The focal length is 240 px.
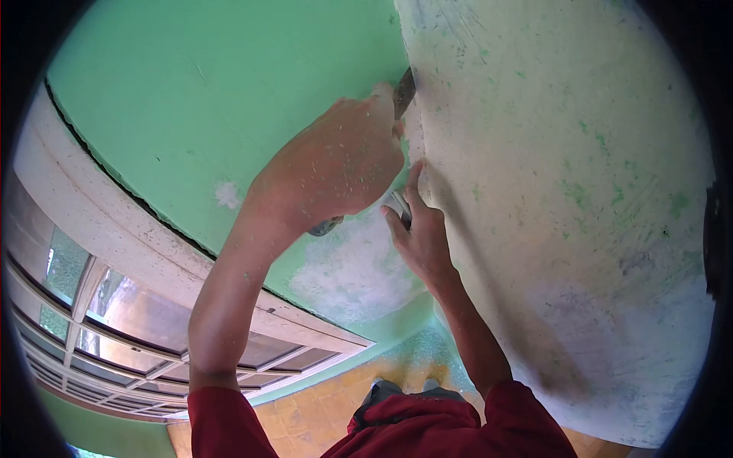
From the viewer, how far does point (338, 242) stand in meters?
0.370

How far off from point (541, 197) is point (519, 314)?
0.687ft

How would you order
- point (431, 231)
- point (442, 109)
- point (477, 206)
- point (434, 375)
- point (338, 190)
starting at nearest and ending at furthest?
point (338, 190) → point (442, 109) → point (477, 206) → point (431, 231) → point (434, 375)

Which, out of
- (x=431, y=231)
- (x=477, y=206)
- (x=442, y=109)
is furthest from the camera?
(x=431, y=231)

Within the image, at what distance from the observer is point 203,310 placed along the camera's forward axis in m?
0.156

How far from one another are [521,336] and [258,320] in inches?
19.62

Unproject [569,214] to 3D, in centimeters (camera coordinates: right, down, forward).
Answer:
(15.4, -1.9, 12.4)

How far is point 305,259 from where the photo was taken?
0.363 meters

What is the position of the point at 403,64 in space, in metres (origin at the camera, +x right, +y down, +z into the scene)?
(0.040, -0.177, 0.185)

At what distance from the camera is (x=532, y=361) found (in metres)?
0.279

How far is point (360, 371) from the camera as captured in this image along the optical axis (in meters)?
1.362

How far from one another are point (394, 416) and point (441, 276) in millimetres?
367

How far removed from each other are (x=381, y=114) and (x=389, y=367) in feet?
4.939

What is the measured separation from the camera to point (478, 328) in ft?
1.038

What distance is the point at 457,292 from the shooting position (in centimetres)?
30.6

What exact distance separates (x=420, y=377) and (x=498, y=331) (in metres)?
1.122

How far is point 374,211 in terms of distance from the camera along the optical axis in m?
0.358

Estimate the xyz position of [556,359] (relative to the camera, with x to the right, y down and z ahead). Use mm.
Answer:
(259, 160, 204)

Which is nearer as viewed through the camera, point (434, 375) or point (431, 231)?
point (431, 231)

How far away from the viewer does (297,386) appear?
132.9cm

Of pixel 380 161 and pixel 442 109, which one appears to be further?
pixel 442 109

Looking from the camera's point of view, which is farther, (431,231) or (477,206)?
(431,231)

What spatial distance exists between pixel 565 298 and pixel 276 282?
16.10 inches
